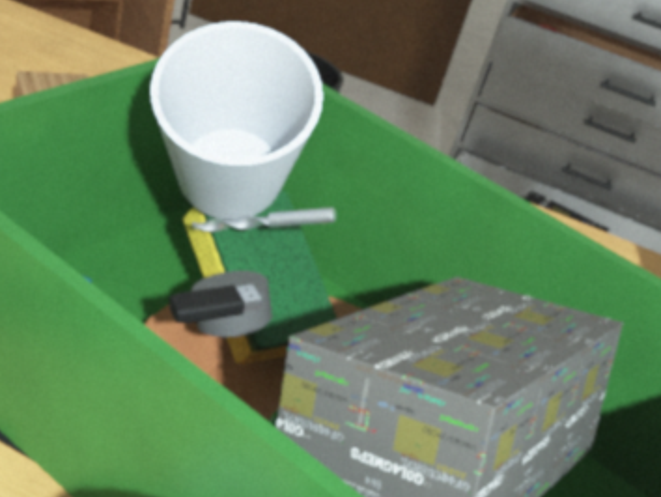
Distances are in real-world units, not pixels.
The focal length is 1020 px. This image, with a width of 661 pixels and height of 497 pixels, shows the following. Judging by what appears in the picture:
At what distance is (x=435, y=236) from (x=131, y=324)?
0.25 meters

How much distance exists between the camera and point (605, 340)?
50.0cm

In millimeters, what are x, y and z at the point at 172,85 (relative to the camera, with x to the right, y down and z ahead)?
(-82, -85, 528)

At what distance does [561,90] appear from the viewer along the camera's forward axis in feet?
7.43

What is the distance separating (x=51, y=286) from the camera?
1.408 feet

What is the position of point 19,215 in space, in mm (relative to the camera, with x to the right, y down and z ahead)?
(-178, -19, 571)

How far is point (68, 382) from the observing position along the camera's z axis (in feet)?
1.46

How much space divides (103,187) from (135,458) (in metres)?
0.23

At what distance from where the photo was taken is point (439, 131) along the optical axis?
2.74 m

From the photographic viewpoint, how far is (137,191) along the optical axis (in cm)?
65.0

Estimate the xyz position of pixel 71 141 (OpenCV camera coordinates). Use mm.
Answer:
(-147, -62, 575)

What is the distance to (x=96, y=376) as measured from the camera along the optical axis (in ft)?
1.41

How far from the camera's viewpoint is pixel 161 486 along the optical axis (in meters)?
0.43

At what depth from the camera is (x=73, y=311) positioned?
42.5 cm
